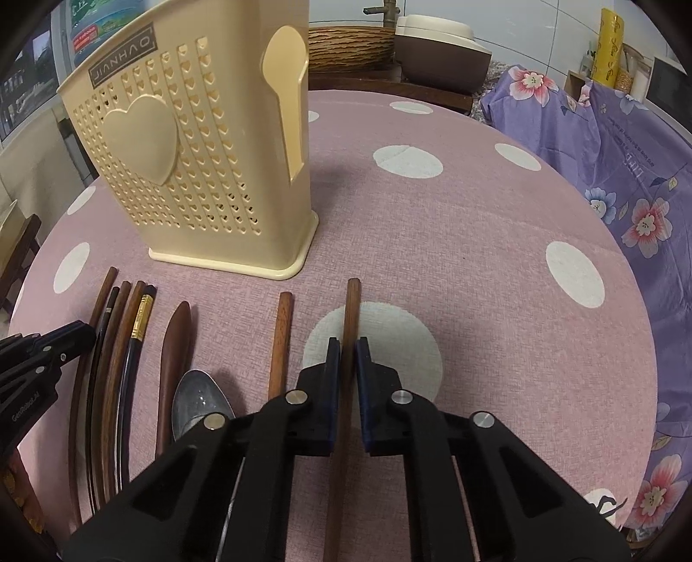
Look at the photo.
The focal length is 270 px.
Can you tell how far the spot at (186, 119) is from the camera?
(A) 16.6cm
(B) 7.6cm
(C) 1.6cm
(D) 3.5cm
(B)

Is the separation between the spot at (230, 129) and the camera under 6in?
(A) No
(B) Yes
(B)

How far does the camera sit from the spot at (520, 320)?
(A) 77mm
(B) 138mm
(B)

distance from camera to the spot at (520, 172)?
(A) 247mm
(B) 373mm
(A)

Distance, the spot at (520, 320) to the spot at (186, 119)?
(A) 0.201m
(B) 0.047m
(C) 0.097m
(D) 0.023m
(A)

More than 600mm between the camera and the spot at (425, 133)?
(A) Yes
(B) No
(B)

